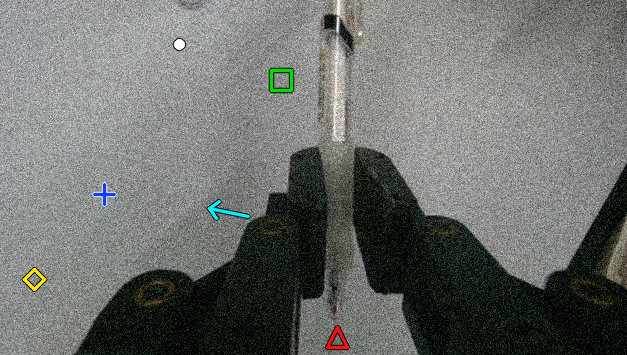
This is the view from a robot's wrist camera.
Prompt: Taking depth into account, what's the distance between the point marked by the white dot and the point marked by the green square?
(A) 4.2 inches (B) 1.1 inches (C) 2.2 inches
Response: C

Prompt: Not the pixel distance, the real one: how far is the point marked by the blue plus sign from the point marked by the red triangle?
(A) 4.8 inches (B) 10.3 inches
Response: A

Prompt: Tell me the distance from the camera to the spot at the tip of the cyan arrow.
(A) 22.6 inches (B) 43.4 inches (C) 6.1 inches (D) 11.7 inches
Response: C

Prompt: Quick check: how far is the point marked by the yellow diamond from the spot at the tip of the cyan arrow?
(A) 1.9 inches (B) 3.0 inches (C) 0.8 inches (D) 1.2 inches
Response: B

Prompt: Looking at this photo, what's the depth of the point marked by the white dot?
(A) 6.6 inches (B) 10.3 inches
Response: A

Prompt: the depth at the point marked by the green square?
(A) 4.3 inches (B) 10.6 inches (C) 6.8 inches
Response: C

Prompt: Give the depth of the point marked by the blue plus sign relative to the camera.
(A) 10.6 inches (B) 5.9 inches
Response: B

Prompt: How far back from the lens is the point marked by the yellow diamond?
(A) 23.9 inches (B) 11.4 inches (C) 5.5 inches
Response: C

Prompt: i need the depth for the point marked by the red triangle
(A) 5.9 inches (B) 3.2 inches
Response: A

